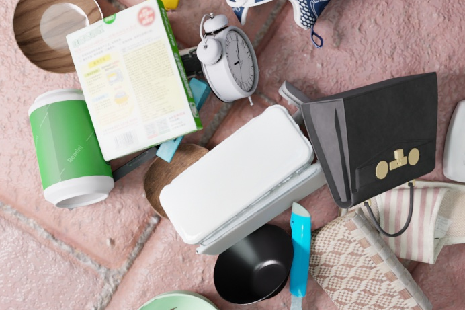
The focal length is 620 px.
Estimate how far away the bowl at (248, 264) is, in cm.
85.5
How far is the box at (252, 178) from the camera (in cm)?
82.0
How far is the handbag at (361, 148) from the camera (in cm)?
78.3
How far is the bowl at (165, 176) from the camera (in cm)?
85.5
